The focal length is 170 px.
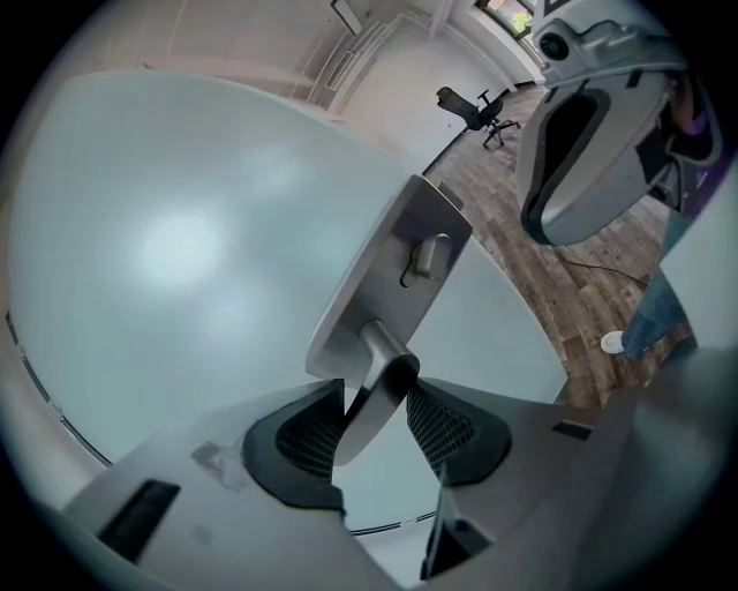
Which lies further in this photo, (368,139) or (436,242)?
(368,139)

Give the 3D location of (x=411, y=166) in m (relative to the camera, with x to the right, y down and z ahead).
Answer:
(0.847, -2.756, 3.196)

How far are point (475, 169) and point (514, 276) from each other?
6.348 ft

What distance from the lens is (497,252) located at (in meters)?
1.154

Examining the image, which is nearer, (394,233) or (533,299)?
(394,233)

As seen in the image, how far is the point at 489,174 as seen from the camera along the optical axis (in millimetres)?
1589

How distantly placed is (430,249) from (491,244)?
1507mm

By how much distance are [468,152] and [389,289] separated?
3592mm

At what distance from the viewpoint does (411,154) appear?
3049mm

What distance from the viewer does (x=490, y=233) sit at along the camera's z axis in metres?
1.281

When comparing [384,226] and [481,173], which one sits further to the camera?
[481,173]

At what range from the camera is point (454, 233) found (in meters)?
0.124

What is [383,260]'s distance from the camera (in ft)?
0.384

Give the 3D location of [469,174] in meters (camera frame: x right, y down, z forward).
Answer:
(1.364, -1.673, 1.949)

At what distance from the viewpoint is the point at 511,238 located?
1083 mm

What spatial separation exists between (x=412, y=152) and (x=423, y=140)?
38.0 centimetres

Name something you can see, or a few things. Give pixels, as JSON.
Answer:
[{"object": "black office chair", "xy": [473, 112]}]

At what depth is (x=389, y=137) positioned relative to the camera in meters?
2.861
